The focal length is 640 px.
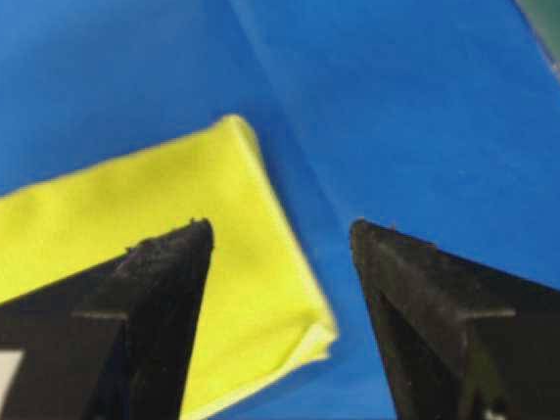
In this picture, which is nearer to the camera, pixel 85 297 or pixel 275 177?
pixel 85 297

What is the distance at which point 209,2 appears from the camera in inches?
15.08

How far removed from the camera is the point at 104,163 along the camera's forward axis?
346 mm

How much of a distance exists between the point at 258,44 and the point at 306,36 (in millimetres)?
29

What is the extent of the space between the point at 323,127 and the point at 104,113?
0.124m

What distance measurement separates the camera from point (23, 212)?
1.078 ft

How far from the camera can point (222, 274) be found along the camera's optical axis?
1.077ft

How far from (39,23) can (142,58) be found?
0.065 metres

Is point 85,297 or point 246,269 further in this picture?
point 246,269

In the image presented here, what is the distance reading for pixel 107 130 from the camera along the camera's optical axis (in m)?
0.352

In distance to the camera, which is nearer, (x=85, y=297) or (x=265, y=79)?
(x=85, y=297)

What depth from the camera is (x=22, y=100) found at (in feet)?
1.161

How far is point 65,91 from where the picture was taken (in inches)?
14.08

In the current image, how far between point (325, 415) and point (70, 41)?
25.2 cm

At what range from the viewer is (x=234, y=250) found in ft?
1.094

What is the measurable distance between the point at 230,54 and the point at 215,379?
0.608 ft

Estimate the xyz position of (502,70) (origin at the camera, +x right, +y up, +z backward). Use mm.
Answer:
(134, 84, -385)

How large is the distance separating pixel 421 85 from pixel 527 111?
2.52 inches

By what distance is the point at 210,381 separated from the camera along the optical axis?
309 mm

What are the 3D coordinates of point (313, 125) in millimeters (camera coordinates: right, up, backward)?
(19, 48, -363)

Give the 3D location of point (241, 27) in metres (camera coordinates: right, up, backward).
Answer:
(-0.023, 0.109, -0.379)
